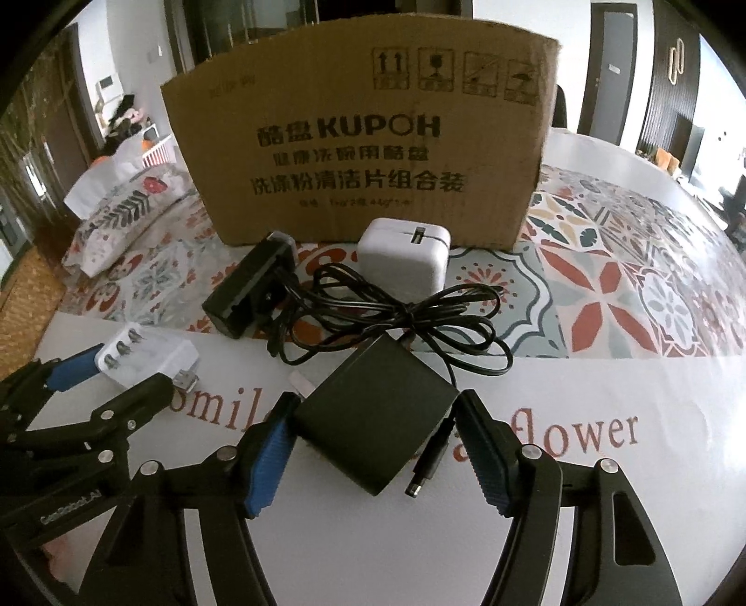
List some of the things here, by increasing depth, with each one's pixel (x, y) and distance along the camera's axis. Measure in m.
black plug adapter: [370, 417], 0.095 m
white charger: [408, 260], 0.126 m
cardboard box: [321, 132], 0.128 m
black plug adapter: [250, 293], 0.148 m
white plastic basket: [163, 152], 0.362 m

